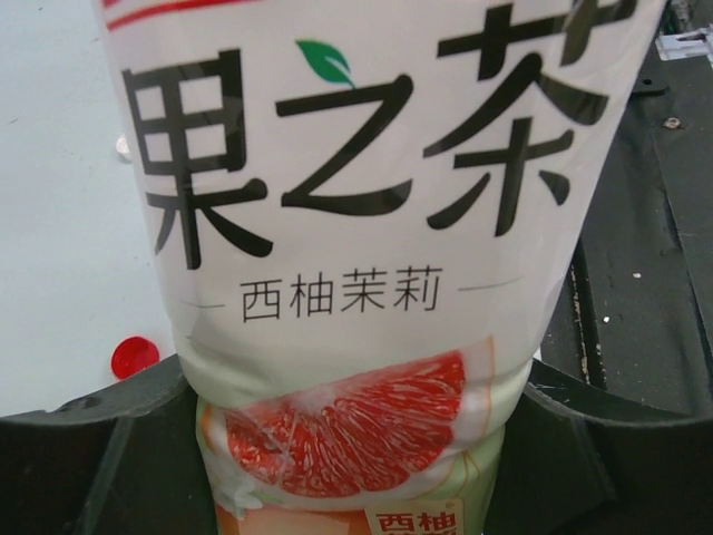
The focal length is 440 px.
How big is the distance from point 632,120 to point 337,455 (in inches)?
14.31

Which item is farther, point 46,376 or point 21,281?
point 21,281

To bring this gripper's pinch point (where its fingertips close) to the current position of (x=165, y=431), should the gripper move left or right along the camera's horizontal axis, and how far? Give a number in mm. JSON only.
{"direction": "left", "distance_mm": 34}

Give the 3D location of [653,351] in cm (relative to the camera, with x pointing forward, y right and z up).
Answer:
(25.8, 17.5, -4.8)

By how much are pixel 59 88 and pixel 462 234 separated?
1.917ft

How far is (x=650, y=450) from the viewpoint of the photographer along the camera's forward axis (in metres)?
0.048

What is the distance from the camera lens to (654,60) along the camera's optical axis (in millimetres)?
352

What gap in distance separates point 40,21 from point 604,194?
689 mm

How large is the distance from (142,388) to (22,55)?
2.114 ft

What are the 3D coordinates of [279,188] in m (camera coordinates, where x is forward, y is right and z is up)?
(0.062, -0.011, 0.012)

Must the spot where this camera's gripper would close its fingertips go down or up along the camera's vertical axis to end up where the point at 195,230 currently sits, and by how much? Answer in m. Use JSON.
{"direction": "up", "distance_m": 0.024}

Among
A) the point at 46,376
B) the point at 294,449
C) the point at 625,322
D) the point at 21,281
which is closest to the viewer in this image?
the point at 294,449

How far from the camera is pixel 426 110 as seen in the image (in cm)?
5.7

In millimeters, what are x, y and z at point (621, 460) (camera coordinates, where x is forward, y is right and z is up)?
(54, 33, -24)

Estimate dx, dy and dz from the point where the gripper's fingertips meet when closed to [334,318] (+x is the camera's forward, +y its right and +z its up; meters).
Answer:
(-0.080, -0.002, 0.010)

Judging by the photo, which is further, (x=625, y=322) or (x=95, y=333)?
(x=95, y=333)

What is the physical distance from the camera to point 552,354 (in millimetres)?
270

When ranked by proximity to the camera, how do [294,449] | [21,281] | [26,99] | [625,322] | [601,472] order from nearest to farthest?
[601,472]
[294,449]
[625,322]
[21,281]
[26,99]

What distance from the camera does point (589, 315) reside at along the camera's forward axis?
276mm

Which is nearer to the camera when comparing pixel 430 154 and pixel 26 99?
pixel 430 154

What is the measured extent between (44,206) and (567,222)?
0.475 metres

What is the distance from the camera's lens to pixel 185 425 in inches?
3.44

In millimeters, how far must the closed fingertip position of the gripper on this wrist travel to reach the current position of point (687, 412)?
215

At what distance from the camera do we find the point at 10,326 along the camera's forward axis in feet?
1.152

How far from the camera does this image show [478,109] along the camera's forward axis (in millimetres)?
57

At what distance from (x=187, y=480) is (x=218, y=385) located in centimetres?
2.6

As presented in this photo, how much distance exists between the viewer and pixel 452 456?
77 millimetres
